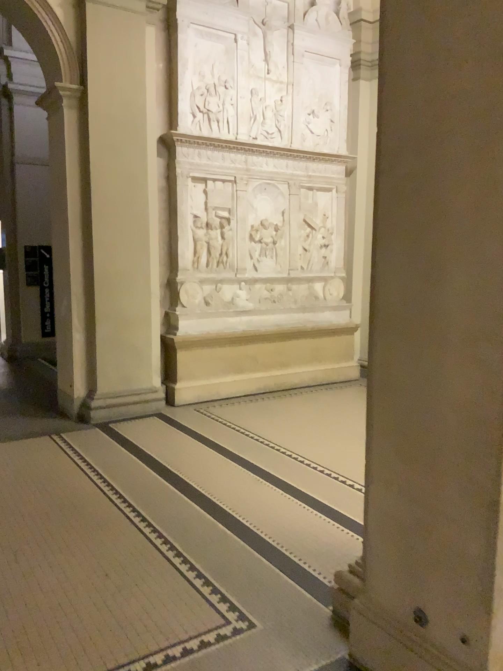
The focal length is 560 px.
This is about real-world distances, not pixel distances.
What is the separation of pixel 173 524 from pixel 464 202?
248 centimetres

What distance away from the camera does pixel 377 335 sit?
2072 mm

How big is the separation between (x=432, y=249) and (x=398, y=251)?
0.51 ft

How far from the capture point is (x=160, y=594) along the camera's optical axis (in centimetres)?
262

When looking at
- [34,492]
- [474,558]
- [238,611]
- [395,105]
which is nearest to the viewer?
[474,558]

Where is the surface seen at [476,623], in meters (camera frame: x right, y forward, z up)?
(0.72, 1.79, -0.94)

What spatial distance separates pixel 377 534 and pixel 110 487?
224cm

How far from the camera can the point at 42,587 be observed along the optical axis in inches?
105

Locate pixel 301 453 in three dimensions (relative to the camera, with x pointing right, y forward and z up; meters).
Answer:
(0.41, 4.56, -1.02)

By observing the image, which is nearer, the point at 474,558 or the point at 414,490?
the point at 474,558

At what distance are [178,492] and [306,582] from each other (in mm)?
1287

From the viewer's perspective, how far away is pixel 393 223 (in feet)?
6.53

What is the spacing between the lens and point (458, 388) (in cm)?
179

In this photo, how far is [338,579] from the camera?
2.47 metres

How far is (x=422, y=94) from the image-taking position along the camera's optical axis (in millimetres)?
1837

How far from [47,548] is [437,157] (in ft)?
8.94

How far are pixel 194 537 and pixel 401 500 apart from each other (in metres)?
1.53

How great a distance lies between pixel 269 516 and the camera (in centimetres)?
343

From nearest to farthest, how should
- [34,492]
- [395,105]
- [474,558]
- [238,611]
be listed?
[474,558] < [395,105] < [238,611] < [34,492]

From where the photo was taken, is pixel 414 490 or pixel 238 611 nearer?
pixel 414 490

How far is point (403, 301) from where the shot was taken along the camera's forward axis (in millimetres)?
1964

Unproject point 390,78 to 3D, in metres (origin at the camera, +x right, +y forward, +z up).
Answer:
(0.49, 1.95, 0.87)
